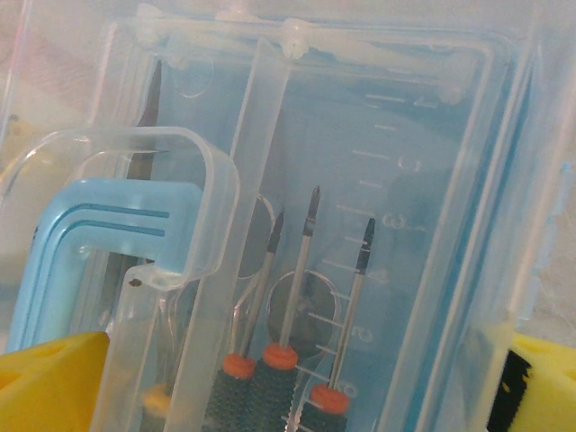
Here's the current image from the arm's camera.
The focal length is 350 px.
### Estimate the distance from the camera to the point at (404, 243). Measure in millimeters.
173 mm

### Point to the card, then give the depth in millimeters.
not in the image

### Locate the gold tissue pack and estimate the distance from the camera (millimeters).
no gold tissue pack visible

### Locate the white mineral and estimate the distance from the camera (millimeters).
no white mineral in view

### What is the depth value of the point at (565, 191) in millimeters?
151 mm

